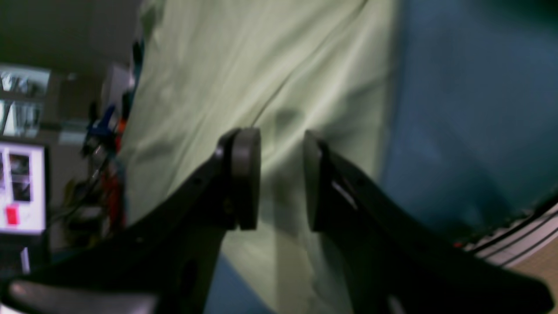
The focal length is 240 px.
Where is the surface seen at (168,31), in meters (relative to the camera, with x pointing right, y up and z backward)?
(-0.180, 0.204, -0.386)

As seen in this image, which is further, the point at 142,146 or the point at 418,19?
the point at 142,146

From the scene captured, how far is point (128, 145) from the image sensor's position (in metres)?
0.545

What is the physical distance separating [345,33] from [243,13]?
128 millimetres

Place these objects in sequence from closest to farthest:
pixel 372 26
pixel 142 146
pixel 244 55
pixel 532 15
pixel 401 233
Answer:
1. pixel 401 233
2. pixel 532 15
3. pixel 372 26
4. pixel 244 55
5. pixel 142 146

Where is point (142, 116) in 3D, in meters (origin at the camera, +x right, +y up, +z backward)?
(-0.269, 0.081, -0.470)

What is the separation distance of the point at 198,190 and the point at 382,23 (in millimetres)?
117

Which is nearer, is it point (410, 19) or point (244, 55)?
point (410, 19)

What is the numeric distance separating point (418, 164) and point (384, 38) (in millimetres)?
63

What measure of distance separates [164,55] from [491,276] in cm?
45.4

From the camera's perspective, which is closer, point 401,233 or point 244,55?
point 401,233

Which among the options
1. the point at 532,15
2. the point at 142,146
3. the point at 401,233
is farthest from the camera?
the point at 142,146

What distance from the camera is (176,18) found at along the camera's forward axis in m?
0.360

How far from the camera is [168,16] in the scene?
391mm

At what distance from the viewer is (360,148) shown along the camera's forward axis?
115mm

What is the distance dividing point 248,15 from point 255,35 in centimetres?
3.0

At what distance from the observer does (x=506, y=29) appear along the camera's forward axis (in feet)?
0.282

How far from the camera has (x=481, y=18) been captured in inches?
3.61

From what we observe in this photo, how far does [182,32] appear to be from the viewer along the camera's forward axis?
0.335 m

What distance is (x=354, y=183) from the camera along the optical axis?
7.8 centimetres

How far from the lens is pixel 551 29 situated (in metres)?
0.077

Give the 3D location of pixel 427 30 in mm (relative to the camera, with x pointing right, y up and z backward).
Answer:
(66, 57, -106)

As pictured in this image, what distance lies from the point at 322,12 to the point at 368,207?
0.131 meters
